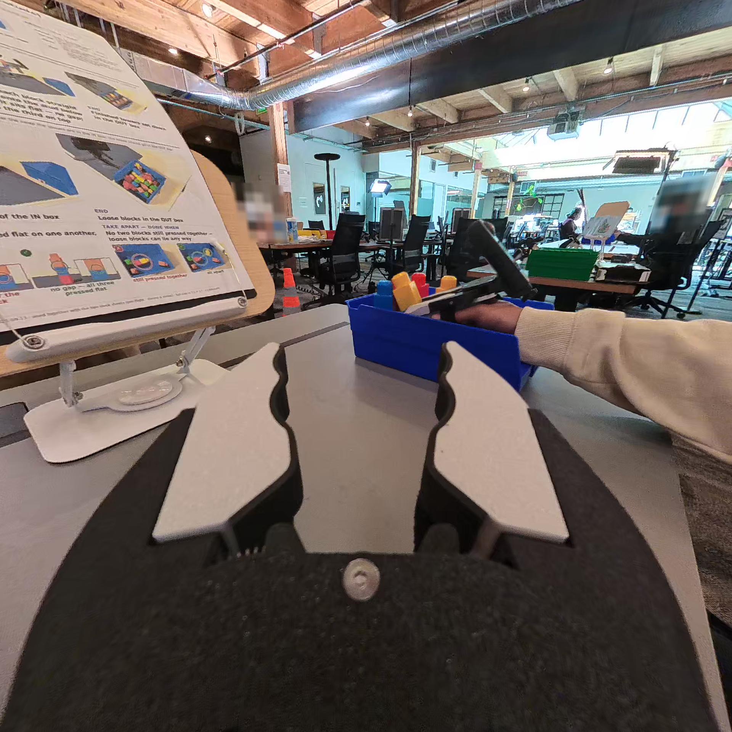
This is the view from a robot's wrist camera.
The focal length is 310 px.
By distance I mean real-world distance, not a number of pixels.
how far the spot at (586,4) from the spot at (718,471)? approximately 3.97 m
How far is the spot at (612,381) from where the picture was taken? approximately 0.37 m
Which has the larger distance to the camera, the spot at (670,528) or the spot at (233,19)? the spot at (233,19)
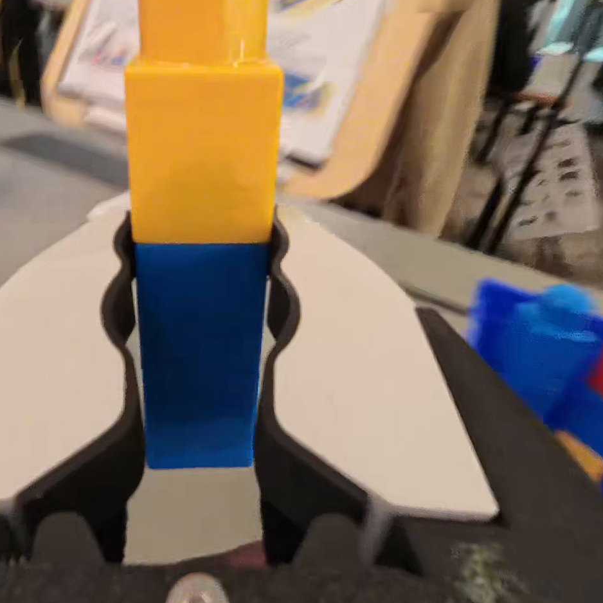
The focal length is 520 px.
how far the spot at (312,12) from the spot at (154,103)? approximately 0.41 m
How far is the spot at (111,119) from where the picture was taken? approximately 0.44 m
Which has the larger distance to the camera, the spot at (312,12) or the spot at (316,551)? the spot at (312,12)
